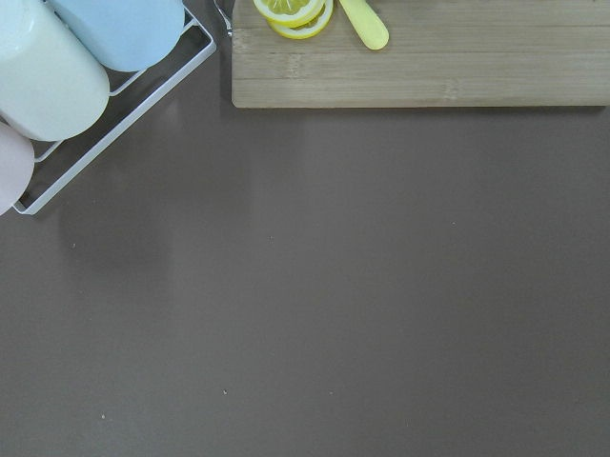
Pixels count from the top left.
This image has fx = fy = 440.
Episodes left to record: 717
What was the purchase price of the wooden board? The photo cannot show that.
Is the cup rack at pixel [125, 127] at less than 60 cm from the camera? yes
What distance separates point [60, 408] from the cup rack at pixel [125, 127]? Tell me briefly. I get 25.9 cm.
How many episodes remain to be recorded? 717 episodes.
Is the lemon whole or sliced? It is sliced.
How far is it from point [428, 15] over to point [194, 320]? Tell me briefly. Roughly 33.5 cm.
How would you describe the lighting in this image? The lighting is soft and somewhat dim, with only faint shadows on the dark surface.
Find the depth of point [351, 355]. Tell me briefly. That's 39.0 cm.
